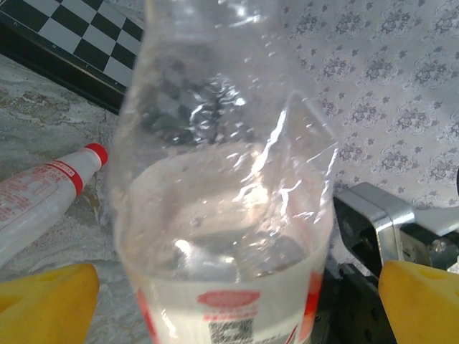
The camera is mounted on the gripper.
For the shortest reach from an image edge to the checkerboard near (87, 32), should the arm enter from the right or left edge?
left
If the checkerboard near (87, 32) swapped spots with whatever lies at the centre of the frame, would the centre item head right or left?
left
